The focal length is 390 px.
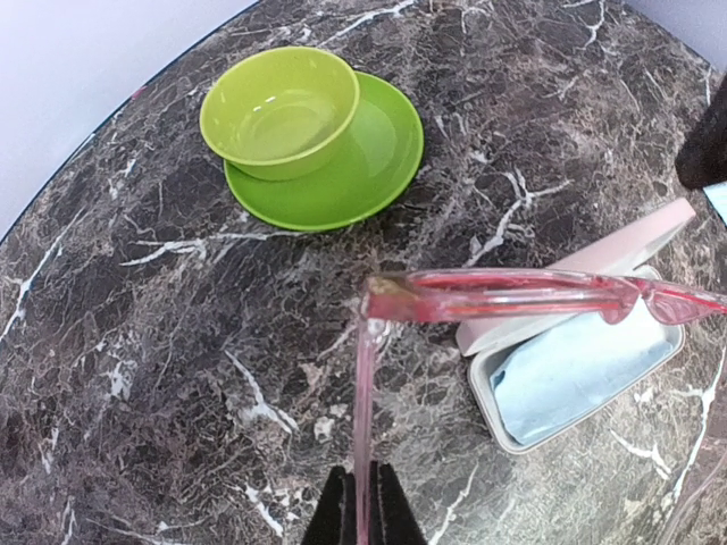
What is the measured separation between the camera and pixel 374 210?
253mm

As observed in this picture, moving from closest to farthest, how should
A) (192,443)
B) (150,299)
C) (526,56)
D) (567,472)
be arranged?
1. (567,472)
2. (192,443)
3. (150,299)
4. (526,56)

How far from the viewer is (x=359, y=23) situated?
1.132 feet

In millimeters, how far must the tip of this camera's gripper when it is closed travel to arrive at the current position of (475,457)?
154

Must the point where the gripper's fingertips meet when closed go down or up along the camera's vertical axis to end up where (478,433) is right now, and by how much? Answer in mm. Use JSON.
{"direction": "down", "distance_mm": 45}

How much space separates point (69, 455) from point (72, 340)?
0.319 ft

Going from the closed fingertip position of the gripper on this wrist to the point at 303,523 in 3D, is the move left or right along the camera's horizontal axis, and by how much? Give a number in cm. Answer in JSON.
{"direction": "left", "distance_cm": 3.4}

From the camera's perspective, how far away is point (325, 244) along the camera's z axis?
0.881 ft

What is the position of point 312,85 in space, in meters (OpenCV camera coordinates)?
(-0.032, -0.147, 0.280)

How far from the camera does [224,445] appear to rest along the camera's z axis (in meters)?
0.231

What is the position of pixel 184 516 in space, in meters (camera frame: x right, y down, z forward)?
(-0.117, 0.167, 0.216)

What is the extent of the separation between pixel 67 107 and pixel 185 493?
39.0cm

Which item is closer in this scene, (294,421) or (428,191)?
(294,421)

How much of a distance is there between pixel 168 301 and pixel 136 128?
0.192 metres

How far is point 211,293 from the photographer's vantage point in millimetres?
265

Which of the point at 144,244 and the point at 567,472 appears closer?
the point at 567,472

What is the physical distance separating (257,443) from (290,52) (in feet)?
0.920

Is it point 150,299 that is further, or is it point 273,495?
point 150,299

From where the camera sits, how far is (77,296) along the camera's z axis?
0.276m

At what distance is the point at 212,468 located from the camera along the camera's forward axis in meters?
0.226

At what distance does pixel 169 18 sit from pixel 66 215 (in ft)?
0.790

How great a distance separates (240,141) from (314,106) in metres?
0.064

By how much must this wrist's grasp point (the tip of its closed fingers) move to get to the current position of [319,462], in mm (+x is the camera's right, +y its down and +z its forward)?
(-24, 64, 131)

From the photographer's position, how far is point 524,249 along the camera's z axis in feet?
0.834

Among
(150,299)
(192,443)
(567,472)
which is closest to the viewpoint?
(567,472)

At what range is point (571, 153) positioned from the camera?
275 mm

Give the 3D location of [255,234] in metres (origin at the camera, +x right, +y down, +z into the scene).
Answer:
(-0.072, -0.028, 0.276)
